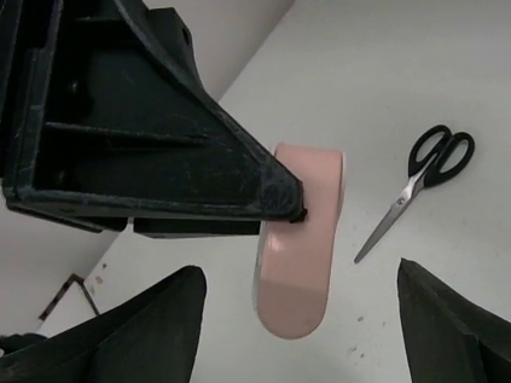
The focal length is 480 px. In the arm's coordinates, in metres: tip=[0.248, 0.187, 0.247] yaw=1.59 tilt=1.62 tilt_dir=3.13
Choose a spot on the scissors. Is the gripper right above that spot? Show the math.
Scissors: pixel (427, 175)
Where the gripper would land: (300, 274)
Offset right in the picture ≈ -0.015 m (measured in the arm's xy plane; from this camera angle, the point appears right of the landing spot)
Offset up in the picture ≈ 0.242 m
Picture right, in the arm's axes = (cos(yaw), sin(yaw)) = (cos(1.59), sin(1.59)) = (-0.019, 1.000)
Picture up, in the arm's axes = (-sin(yaw), cos(yaw)) = (-1.000, -0.019)
Move = offset right × picture right + offset up × picture up = -0.015 × (-0.019, 1.000) + 0.242 × (-1.000, -0.019) = (-0.242, -0.020) m
New position = tip + move = (0.248, 0.187) + (-0.242, -0.020) = (0.006, 0.167) m
Distance to move = √((-0.242)² + (-0.020)²) = 0.243 m
Lined up (within 0.02 m)? 0.243 ≥ 0.02, so no
